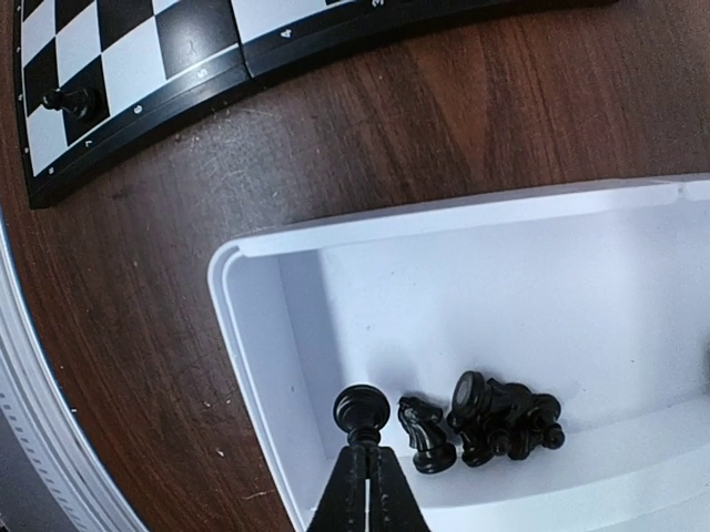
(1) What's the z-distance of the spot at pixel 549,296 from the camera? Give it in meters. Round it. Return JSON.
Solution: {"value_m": 0.12}
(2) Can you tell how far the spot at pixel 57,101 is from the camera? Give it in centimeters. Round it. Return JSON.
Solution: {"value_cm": 11}
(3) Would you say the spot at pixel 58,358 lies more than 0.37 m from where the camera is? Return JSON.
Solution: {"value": false}
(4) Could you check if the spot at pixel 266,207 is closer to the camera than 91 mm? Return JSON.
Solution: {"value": false}
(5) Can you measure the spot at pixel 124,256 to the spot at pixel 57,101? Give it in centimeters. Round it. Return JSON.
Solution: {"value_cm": 8}
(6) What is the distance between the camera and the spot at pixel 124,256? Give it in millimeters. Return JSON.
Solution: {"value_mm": 152}
